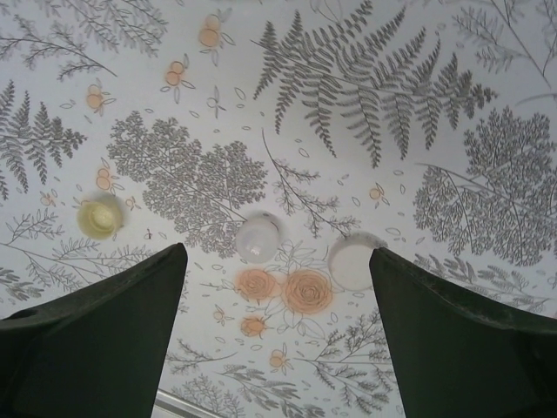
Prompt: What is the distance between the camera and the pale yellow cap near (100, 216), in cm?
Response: 25.3 centimeters or so.

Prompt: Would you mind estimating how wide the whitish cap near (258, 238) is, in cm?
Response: 3.3 centimeters wide.

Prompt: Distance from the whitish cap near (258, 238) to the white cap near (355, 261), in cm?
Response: About 7.1 centimeters, straight-line.

